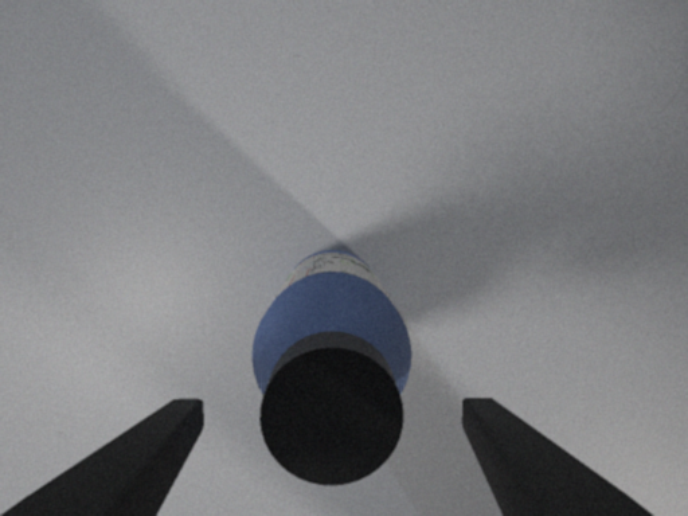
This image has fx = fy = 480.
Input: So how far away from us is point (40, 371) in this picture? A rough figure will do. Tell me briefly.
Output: Around 9 inches.
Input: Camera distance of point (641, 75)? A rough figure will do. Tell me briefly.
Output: Close to 9 inches.
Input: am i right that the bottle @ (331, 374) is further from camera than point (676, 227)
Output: No
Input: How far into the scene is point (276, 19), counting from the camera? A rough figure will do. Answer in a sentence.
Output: It's 9 inches away.
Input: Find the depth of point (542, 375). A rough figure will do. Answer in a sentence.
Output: I'd say 9 inches.
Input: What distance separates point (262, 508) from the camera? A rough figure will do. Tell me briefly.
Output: Around 10 inches.
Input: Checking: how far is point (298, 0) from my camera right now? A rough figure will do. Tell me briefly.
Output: Roughly 9 inches from the viewpoint.
